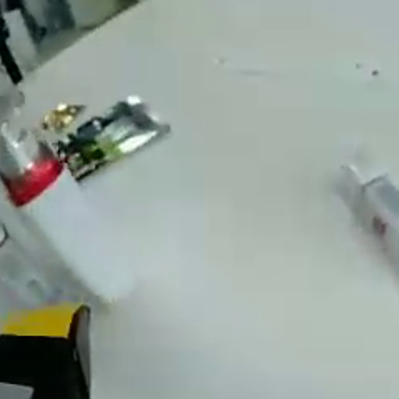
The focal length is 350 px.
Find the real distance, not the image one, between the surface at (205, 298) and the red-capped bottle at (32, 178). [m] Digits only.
0.142
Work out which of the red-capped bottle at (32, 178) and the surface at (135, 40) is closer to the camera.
red-capped bottle at (32, 178)
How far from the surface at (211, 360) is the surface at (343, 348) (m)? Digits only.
0.083
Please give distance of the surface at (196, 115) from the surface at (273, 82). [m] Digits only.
0.106
